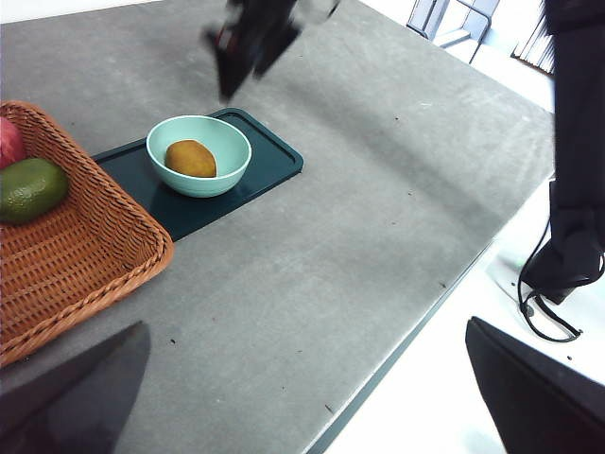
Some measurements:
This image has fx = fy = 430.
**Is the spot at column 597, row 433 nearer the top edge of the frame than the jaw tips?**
No.

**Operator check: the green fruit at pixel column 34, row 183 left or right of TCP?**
Left!

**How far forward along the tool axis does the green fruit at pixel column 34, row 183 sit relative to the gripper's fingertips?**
Looks like 0.304 meters.

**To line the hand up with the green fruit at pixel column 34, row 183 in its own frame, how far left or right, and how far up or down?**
It's 0.269 meters to the left and 0.036 meters down in the gripper's frame.

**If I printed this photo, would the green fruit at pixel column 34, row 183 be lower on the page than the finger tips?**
No.

